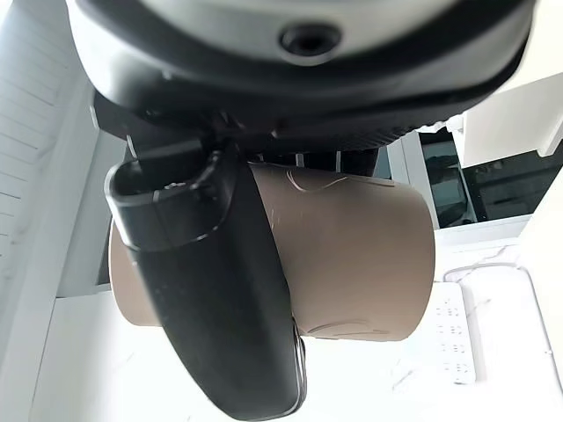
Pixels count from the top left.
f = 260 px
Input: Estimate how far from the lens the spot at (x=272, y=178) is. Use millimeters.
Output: ~94mm
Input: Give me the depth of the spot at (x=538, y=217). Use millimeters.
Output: ~432mm
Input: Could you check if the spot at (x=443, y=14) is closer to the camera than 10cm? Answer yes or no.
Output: yes
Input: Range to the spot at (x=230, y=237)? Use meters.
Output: ~0.064m
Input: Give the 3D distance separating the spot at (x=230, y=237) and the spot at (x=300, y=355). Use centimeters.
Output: ~5.4cm
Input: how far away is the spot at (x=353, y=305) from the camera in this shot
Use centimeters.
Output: ~9.4cm
